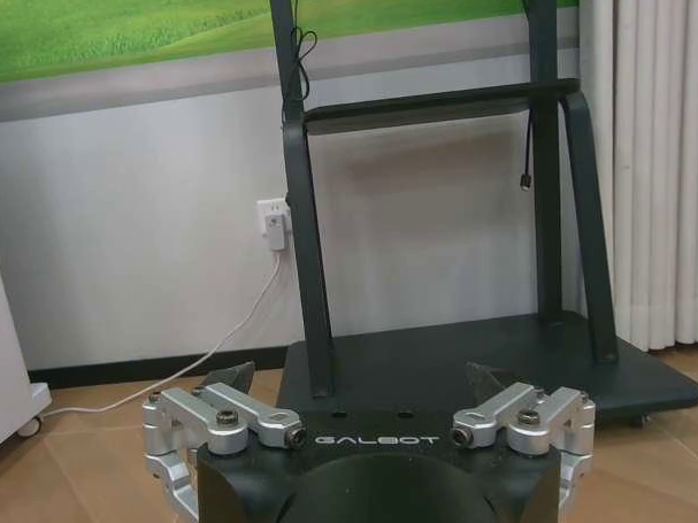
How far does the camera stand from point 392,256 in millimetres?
1110

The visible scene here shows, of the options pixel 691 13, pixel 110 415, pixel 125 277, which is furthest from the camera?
pixel 125 277

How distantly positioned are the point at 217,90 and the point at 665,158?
96.6 cm

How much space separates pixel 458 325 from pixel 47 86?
111.5cm

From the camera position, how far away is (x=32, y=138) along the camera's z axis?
105.5cm

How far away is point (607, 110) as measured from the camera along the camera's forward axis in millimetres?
910

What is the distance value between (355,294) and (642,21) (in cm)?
80.7

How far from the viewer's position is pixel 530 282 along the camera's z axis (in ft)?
3.685

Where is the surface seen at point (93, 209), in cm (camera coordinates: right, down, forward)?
(-62.7, -12.7, 108.9)

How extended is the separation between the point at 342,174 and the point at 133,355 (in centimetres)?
72.1

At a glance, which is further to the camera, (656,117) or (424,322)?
(424,322)

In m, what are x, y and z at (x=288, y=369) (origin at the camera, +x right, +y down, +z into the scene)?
(-0.129, 0.229, 0.944)

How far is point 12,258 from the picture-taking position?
111.2 centimetres

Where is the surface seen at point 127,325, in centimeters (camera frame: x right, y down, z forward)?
(-57.6, 16.8, 115.0)

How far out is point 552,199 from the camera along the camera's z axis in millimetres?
961

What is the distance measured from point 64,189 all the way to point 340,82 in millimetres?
715

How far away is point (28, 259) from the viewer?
3.652 ft

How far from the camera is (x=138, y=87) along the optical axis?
103.4cm

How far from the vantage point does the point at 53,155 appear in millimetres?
1063

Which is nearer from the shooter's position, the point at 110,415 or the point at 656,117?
the point at 656,117

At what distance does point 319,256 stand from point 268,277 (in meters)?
0.348

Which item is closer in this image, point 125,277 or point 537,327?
point 537,327

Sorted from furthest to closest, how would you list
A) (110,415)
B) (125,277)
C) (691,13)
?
(125,277)
(110,415)
(691,13)
